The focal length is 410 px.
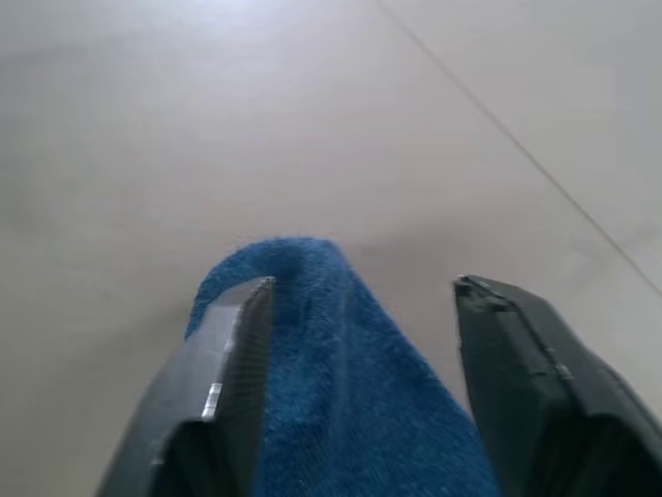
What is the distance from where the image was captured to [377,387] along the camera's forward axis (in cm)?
11.8

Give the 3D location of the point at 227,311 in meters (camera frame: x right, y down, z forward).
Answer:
(-0.018, 0.012, 0.077)

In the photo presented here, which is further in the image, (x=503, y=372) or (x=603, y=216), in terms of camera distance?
(x=603, y=216)

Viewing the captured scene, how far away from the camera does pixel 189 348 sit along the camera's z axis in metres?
0.069

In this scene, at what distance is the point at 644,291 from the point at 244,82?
0.230 m

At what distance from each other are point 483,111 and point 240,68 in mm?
147

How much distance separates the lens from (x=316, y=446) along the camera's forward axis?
0.344ft

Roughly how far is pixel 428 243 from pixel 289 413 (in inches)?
3.98

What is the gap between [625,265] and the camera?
192 millimetres

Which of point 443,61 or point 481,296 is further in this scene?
point 443,61

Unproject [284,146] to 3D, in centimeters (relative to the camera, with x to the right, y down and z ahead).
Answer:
(-2.1, -5.2, 21.1)

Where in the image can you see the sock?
[341, 393]

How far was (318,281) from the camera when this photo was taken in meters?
0.136

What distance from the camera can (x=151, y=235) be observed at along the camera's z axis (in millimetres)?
173

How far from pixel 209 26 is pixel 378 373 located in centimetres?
24.7

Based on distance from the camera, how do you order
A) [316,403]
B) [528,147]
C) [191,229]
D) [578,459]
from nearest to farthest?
[578,459], [316,403], [191,229], [528,147]

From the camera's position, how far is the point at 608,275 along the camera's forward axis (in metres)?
0.187

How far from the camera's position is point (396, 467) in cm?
10.9
